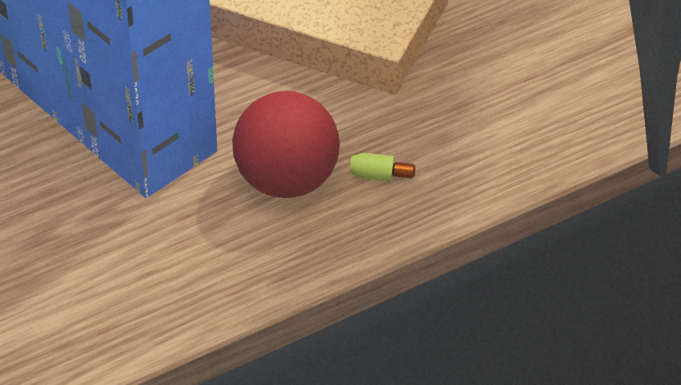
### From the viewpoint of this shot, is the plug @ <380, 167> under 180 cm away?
Yep

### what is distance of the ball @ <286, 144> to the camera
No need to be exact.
Approximately 99 cm.

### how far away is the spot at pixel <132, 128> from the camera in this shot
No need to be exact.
Close to 99 cm.

